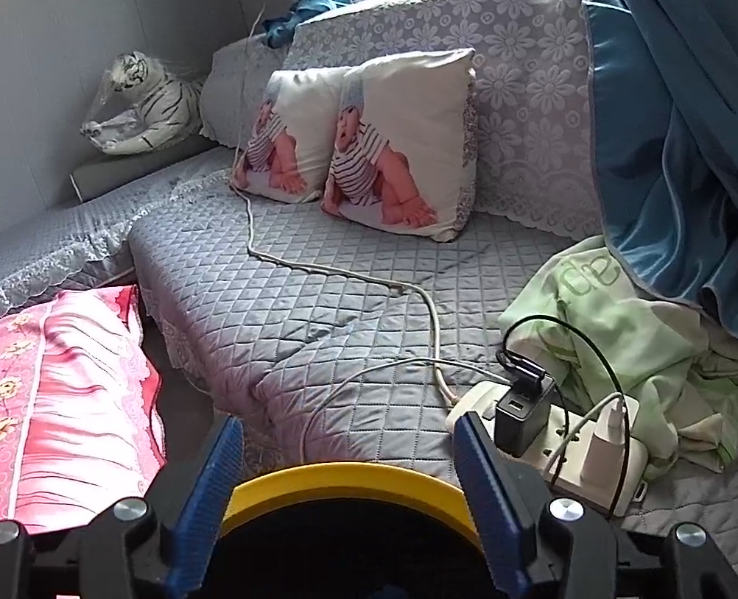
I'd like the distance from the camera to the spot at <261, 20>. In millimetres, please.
1802 mm
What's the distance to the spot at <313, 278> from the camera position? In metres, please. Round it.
0.77 m
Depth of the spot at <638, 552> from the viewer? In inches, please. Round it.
3 in
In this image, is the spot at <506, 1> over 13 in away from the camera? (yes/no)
yes
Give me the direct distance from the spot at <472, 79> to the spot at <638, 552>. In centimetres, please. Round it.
86 cm
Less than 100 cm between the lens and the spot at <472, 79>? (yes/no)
yes
